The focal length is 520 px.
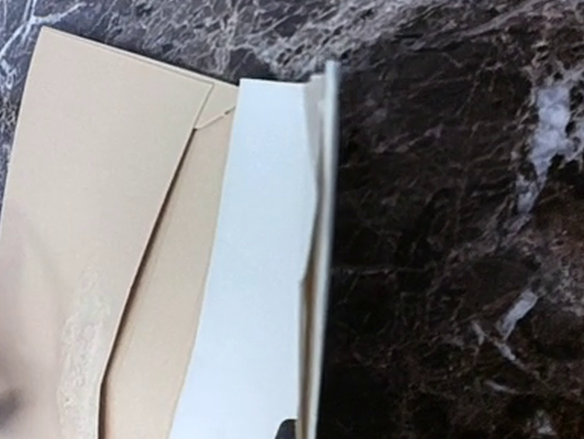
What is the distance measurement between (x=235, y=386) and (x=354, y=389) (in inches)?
1.29

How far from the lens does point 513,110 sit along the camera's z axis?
9.6 cm

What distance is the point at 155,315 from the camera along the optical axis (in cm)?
15.1

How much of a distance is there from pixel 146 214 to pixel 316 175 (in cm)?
6.0

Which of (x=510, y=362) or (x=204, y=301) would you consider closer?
(x=510, y=362)

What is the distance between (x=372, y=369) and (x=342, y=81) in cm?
6.7

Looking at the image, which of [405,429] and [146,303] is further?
[146,303]

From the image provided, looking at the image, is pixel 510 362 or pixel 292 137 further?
pixel 292 137

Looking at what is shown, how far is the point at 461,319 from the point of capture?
105mm

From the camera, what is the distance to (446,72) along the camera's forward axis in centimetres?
10.4

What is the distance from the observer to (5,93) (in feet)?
0.706

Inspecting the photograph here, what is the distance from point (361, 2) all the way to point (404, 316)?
2.87 inches

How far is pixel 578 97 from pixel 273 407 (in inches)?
3.92

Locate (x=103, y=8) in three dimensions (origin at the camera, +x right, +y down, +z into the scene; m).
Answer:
(-0.069, -0.075, 0.169)

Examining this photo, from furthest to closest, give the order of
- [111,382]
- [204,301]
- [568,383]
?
1. [111,382]
2. [204,301]
3. [568,383]

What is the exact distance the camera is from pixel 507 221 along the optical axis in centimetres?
9.9

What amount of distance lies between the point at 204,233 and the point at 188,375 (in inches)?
1.67

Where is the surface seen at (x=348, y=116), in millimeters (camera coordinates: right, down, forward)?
(13, -24, 118)

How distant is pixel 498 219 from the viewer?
3.92 inches

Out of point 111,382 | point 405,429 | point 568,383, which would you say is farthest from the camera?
point 111,382

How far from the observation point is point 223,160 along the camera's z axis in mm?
134

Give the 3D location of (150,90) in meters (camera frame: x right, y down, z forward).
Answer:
(-0.043, -0.039, 0.152)

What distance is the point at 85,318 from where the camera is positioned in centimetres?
17.5
